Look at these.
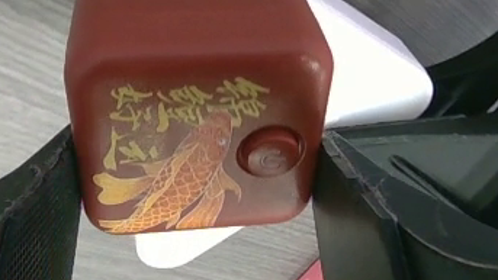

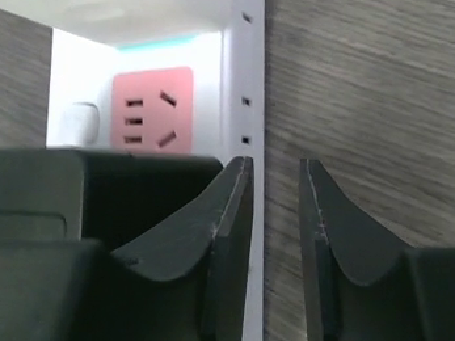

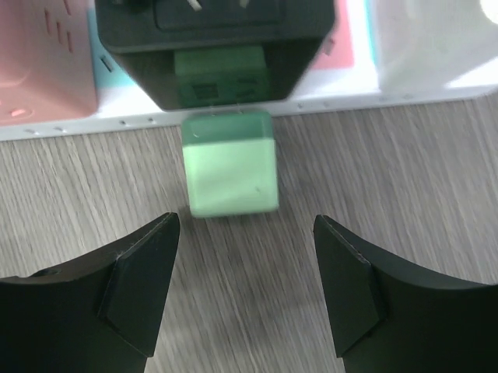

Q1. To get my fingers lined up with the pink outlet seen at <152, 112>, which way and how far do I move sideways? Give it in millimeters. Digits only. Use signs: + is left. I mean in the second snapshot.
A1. 39

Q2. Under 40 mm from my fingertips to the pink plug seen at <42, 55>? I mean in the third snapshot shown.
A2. No

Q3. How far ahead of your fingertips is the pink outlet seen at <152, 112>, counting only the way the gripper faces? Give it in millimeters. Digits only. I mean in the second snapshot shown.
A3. 22

